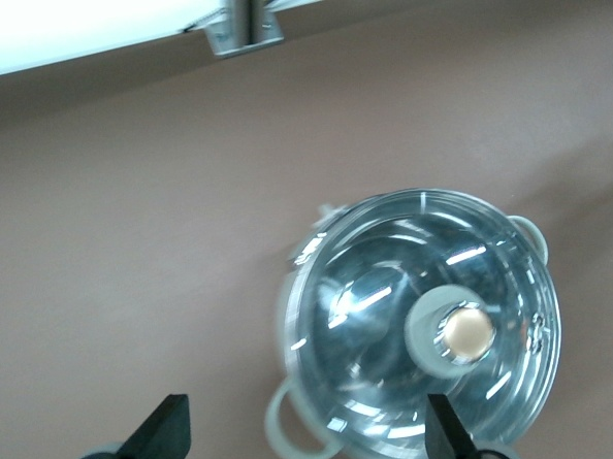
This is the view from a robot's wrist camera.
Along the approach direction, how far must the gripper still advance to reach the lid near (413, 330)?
5.6 in.
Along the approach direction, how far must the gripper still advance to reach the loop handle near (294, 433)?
10.2 in.
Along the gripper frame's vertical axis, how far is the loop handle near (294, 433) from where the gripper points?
For the arm to point straight at the loop handle near (294, 433), its up/down shift in the end effector's frame is 6.3 in down.
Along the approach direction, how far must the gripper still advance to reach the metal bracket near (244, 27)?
12.4 in.
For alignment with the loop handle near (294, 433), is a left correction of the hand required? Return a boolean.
true
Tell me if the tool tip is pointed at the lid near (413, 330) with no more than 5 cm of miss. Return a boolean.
false
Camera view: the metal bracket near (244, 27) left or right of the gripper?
I'd say left.
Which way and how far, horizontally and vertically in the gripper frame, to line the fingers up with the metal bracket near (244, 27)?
The gripper should go 3.6 in to the left and 11.5 in up.
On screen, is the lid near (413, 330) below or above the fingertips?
The lid near (413, 330) appears above the fingertips in the photo.
